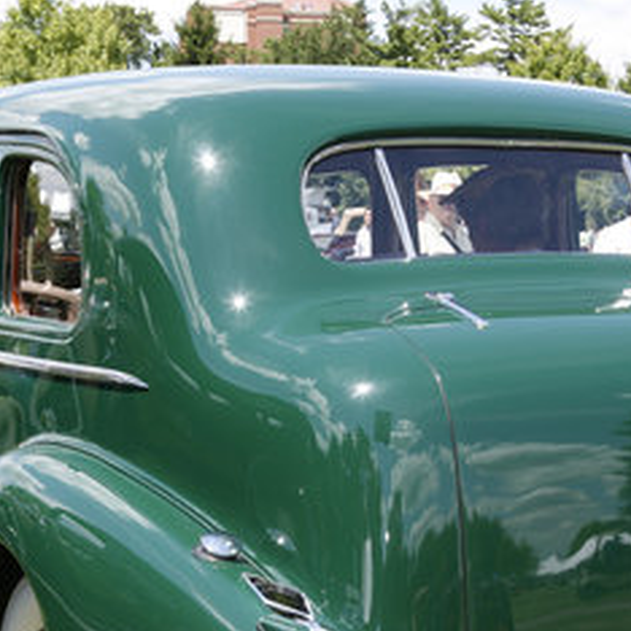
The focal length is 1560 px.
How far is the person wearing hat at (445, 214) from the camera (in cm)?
382.6
